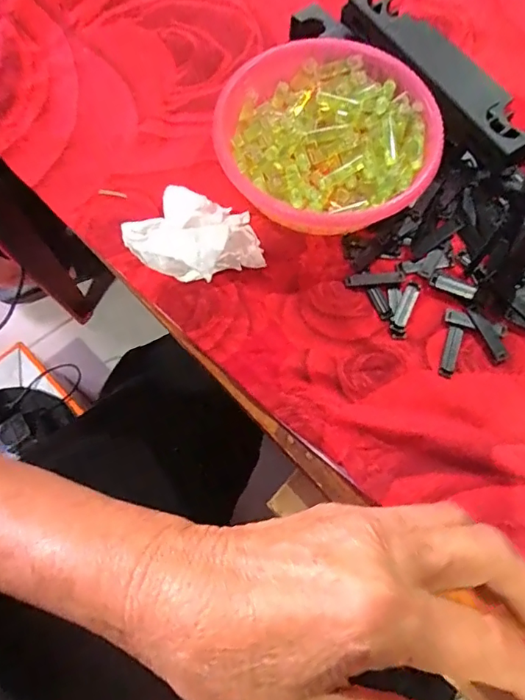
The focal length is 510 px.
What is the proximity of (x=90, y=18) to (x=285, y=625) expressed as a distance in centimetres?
53.0

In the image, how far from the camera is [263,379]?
1.193 feet

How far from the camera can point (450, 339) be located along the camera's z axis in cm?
37.9

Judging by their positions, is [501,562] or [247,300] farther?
[247,300]

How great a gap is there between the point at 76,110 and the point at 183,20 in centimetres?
13.6

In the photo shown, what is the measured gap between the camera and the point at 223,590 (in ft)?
0.579

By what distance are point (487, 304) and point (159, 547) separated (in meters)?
0.304

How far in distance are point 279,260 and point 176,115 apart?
0.561 ft

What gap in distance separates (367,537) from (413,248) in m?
0.277

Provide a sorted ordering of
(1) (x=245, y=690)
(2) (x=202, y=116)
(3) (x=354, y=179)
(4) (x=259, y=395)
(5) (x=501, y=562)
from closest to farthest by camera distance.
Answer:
1. (1) (x=245, y=690)
2. (5) (x=501, y=562)
3. (4) (x=259, y=395)
4. (3) (x=354, y=179)
5. (2) (x=202, y=116)

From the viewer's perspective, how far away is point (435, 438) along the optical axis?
354 millimetres

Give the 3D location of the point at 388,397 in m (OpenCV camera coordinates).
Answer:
(0.090, 0.034, 0.363)

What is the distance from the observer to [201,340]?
0.377 m

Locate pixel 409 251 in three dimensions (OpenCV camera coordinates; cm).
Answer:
(11.6, -7.7, 40.1)

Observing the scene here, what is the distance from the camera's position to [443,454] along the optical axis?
35.1 centimetres

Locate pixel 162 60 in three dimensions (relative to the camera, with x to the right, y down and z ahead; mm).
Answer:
(-91, -262, 460)

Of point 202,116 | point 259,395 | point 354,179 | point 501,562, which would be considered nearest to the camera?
point 501,562

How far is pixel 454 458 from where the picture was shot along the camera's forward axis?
1.151 feet

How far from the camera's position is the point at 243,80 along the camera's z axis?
0.403m

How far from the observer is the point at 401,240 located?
40.1cm

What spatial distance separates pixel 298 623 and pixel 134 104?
428 mm

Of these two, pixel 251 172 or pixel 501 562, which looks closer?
pixel 501 562
